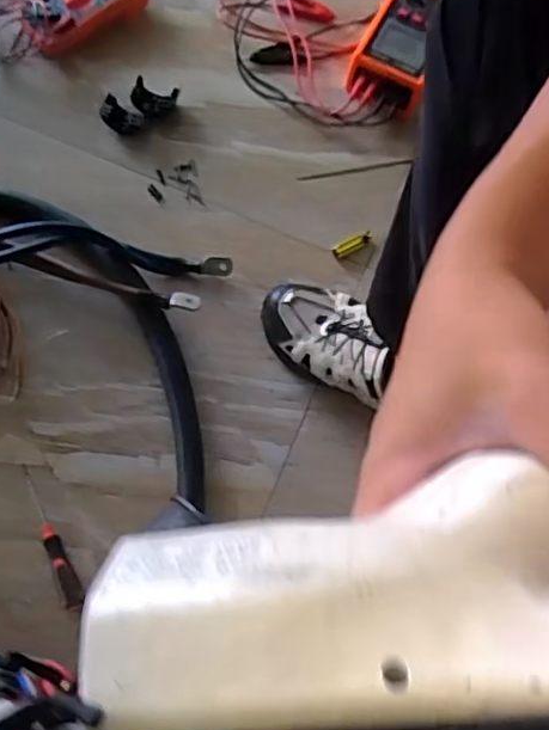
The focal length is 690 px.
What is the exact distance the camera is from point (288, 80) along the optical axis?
3.239 feet

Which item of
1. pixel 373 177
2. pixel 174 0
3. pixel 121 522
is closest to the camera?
pixel 121 522

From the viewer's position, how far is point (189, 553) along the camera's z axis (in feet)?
0.60

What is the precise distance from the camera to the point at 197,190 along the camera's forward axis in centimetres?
90.8

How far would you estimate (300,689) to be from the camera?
150 millimetres

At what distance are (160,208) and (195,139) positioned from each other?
119 millimetres

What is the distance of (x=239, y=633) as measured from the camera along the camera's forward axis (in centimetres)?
15.8

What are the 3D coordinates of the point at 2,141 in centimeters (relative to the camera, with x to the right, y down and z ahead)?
(-34.8, -28.5, 88.5)

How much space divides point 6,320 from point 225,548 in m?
0.69

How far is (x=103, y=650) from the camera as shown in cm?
16.1

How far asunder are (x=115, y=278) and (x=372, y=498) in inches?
24.93

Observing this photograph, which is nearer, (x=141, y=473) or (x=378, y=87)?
(x=141, y=473)

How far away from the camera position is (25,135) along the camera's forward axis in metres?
0.90

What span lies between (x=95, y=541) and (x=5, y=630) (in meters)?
0.13

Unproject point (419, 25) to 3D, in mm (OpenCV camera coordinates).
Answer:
(189, -446, 968)

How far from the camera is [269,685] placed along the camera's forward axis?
5.95 inches

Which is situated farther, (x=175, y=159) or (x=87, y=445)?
(x=175, y=159)

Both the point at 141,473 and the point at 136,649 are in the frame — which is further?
the point at 141,473

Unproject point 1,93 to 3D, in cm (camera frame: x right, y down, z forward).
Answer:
(-36.8, -36.4, 93.7)

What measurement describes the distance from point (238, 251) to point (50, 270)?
0.23m

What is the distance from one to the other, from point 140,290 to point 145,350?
0.07 meters

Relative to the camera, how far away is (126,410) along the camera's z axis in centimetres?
78.3

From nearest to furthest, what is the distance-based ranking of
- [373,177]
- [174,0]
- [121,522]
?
[121,522] < [373,177] < [174,0]
